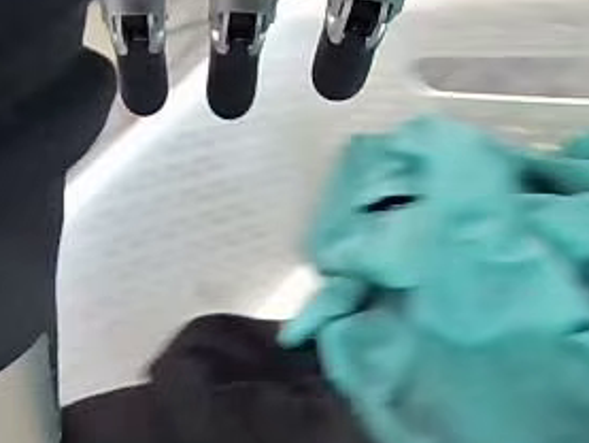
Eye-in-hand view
How much farther from the viewer is the spot at pixel x=149, y=5 than the spot at pixel x=45, y=352?
=> 2.4 inches
How much farther from the viewer is the spot at pixel x=92, y=216 than the spot at pixel x=143, y=7?
=> 5.1 inches
So how far away from us is the spot at pixel x=35, y=197 in this picture?
=> 2.4 inches
The spot at pixel x=143, y=7 from the spot at pixel x=92, y=216, distance?
=> 5.7 inches
